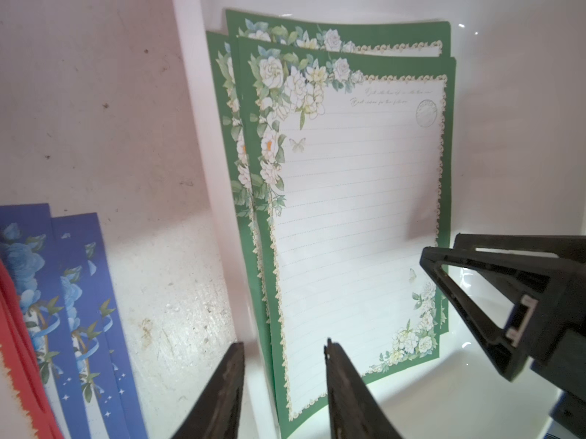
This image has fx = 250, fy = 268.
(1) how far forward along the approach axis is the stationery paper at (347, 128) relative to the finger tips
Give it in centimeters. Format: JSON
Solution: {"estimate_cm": 12.1}
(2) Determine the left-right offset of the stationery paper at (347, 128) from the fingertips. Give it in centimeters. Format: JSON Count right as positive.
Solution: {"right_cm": 4.5}
